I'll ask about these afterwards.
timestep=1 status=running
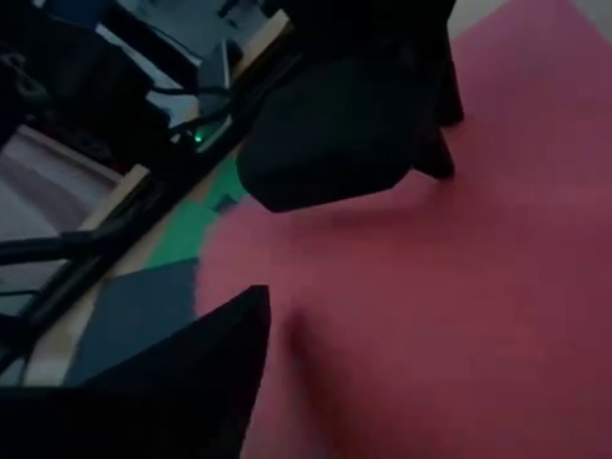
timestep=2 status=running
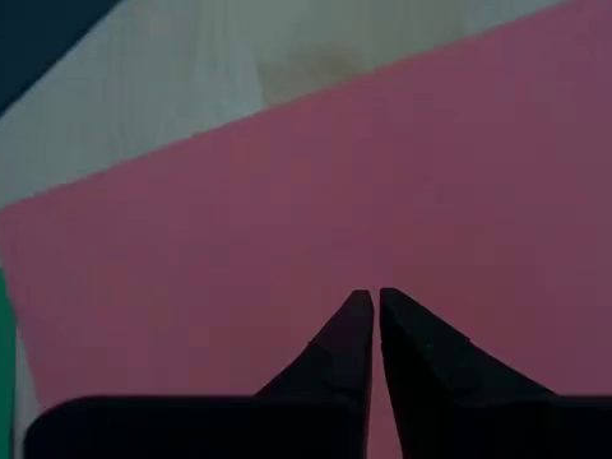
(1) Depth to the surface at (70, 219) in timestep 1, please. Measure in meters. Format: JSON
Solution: {"result_m": 1.878}
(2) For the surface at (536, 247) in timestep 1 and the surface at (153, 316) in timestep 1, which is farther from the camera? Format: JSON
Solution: {"result": "surface at (153, 316) in timestep 1"}
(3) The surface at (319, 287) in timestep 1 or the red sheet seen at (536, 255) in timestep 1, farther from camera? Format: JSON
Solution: {"result": "surface at (319, 287) in timestep 1"}
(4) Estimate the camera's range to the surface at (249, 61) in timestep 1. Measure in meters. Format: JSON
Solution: {"result_m": 0.449}
